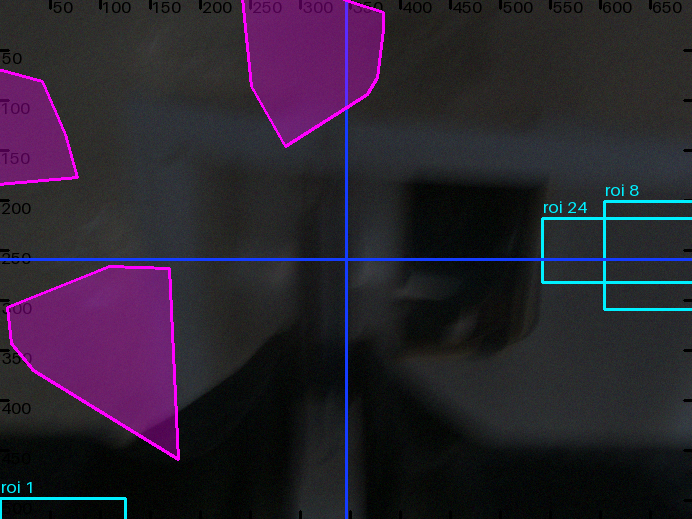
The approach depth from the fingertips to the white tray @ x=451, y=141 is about 0.8 centimeters.
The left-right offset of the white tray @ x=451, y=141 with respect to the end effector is 2.9 centimeters right.
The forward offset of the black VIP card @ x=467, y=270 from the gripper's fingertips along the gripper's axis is 4.6 centimeters.
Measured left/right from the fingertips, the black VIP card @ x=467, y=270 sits 5.5 centimeters right.
